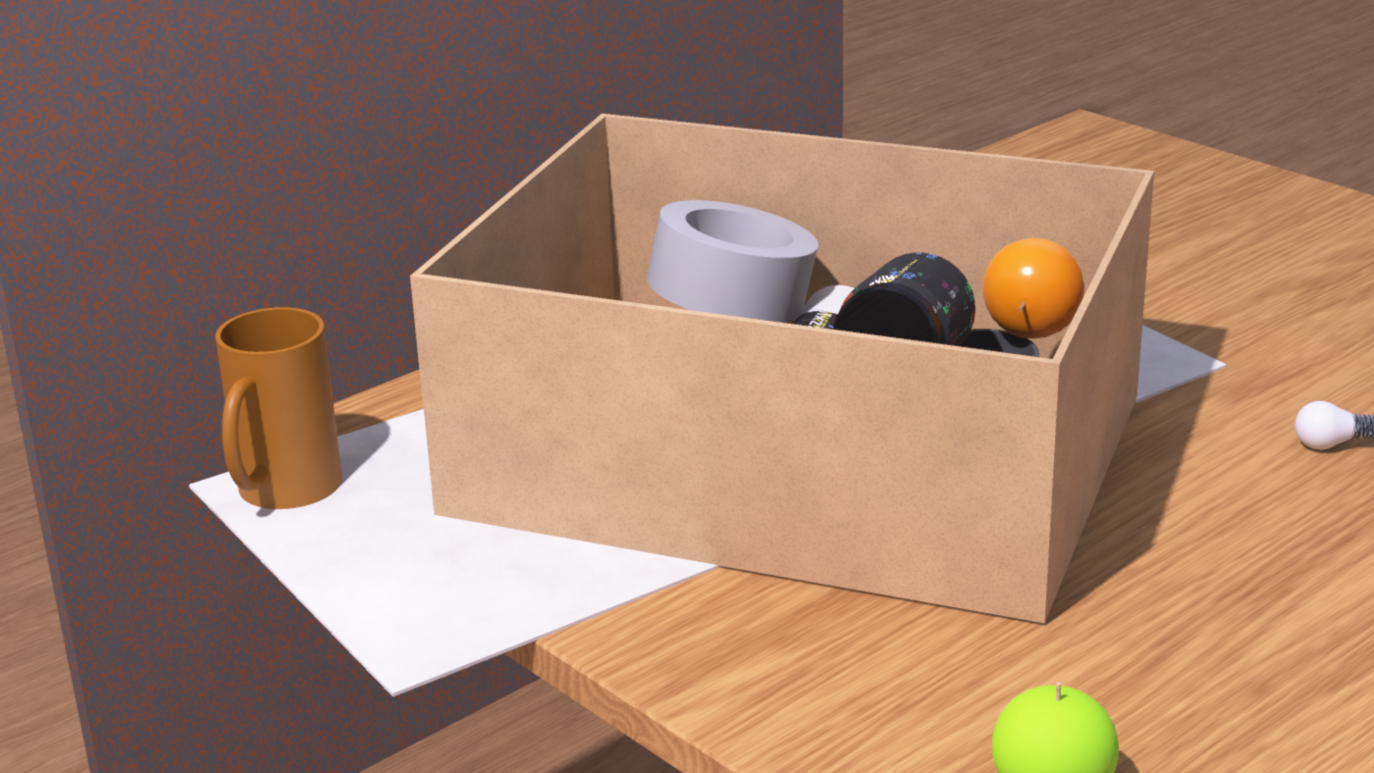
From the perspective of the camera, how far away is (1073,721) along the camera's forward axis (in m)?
1.06

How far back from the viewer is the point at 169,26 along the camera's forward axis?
1.69m

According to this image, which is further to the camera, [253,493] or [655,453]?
[253,493]

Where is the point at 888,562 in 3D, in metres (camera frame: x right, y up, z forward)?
(0.120, -0.105, 1.252)

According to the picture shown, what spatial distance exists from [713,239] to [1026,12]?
3.00 metres

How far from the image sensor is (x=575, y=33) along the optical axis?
1984mm

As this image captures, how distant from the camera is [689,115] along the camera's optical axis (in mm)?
2120

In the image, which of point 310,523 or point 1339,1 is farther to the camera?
point 1339,1

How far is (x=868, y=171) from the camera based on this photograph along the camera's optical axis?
1471 millimetres

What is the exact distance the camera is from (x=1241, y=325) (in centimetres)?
158.1

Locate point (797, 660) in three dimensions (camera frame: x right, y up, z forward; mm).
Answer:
(64, -158, 1210)

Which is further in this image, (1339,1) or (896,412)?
(1339,1)

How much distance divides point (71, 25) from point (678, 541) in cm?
69.2

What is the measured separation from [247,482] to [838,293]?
1.393 feet

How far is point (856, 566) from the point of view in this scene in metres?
1.26

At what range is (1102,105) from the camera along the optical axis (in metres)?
3.76

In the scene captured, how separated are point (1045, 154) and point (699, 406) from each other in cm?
76.0
